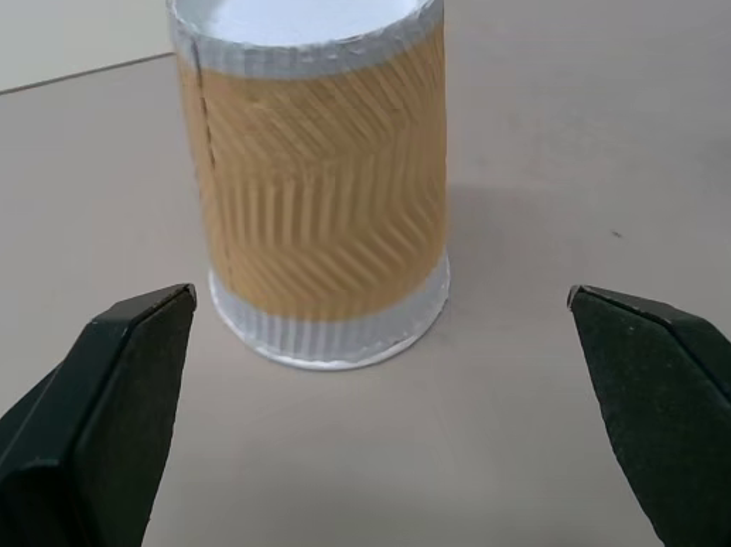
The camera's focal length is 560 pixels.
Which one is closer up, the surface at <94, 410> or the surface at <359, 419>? surface at <94, 410>
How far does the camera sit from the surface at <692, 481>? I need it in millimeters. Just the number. 72
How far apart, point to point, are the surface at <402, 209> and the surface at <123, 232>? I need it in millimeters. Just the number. 100
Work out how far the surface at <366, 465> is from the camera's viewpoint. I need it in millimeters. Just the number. 129
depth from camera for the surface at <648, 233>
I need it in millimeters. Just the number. 181
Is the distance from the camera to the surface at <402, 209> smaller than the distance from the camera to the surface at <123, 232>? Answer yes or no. Yes
